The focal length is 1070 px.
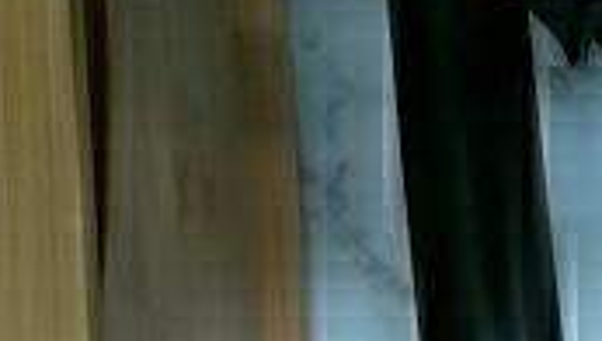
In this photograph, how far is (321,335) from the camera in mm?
223

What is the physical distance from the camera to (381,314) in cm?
22.2

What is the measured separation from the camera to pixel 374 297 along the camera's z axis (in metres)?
0.222

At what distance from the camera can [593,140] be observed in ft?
0.717

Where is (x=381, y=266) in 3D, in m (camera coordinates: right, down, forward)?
(0.017, 0.020, 0.223)

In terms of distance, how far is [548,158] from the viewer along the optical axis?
22.0cm

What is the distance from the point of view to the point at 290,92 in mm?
229

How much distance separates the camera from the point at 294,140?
0.745 feet

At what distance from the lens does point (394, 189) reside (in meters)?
0.223

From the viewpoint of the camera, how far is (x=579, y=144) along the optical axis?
219 mm
